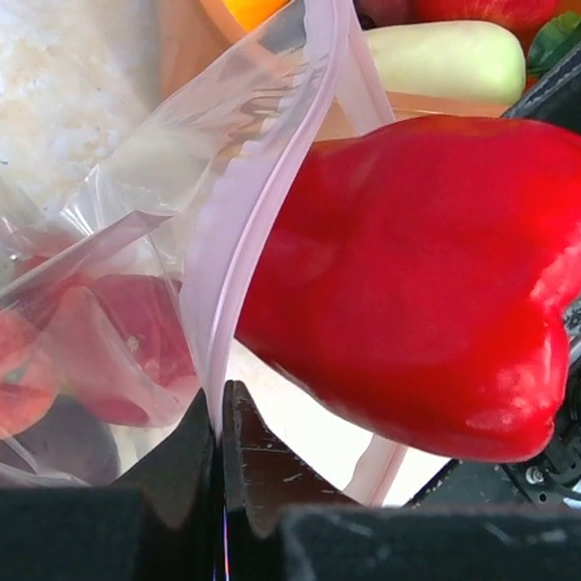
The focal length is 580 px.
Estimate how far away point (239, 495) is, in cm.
8.0
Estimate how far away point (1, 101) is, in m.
0.376
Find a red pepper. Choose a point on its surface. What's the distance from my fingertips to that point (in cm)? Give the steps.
Where the fingertips would meet: pixel (223, 395), depth ≈ 14.9 cm
Red pepper: pixel (448, 219), depth ≈ 10.4 cm
Ahead = object depth - fingertip depth = 10.4 - 14.9 = -4.5 cm
Right of the fingertips ≈ 4.1 cm
Down from the fingertips ≈ -3.8 cm
Total distance = sqrt(ahead^2 + right^2 + down^2) = sqrt((-4.5)^2 + 4.1^2 + (-3.8)^2) = 7.2 cm
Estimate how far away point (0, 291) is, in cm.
33.3
